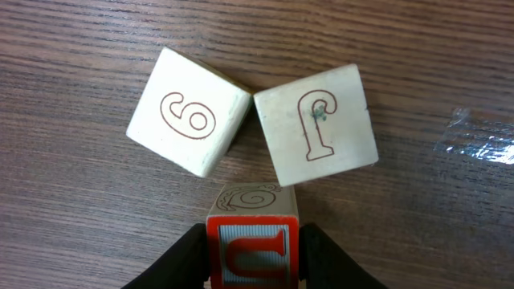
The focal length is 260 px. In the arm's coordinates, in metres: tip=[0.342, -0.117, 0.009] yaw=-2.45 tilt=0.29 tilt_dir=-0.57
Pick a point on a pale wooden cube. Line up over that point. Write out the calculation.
Pale wooden cube: at (252, 217)
Spot straight below the gripper: (255, 237)
Error right in the image ≈ 0.001 m
Error up in the image ≈ 0.014 m
Image right, in the arm's axes = (cos(yaw), sin(yaw)) = (cos(-2.45), sin(-2.45)) = (-0.770, -0.638)
Image up, in the arm's axes = (-sin(yaw), cos(yaw)) = (0.638, -0.770)
Move = error right · image right + error up · image up = 0.001 · (-0.770, -0.638) + 0.014 · (0.638, -0.770) = (0.008, -0.011) m
Goal = tip + move = (0.342, -0.117) + (0.008, -0.011) = (0.350, -0.128) m
Length of the move = √(0.008² + (-0.011)²) = 0.014 m
Lined up to begin with (within 0.02 m)? 0.014 < 0.02, so yes
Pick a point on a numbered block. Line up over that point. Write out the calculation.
Numbered block: at (193, 104)
Spot straight below the gripper: (255, 237)
Error right in the image ≈ -0.017 m
Error up in the image ≈ 0.048 m
Image right, in the arm's axes = (cos(yaw), sin(yaw)) = (cos(-2.45), sin(-2.45)) = (-0.770, -0.638)
Image up, in the arm's axes = (-sin(yaw), cos(yaw)) = (0.638, -0.770)
Move = error right · image right + error up · image up = -0.017 · (-0.770, -0.638) + 0.048 · (0.638, -0.770) = (0.044, -0.026) m
Goal = tip + move = (0.342, -0.117) + (0.044, -0.026) = (0.386, -0.143) m
Length of the move = √(0.044² + (-0.026)²) = 0.051 m
Lined up to begin with (within 0.02 m)? 0.051 ≥ 0.02, so no
